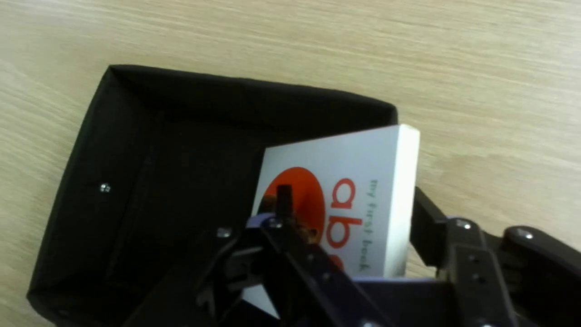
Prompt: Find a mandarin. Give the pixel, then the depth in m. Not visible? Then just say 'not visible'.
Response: not visible

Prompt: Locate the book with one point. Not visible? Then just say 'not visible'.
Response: <338, 195>

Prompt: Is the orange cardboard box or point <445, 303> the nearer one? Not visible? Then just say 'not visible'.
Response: not visible

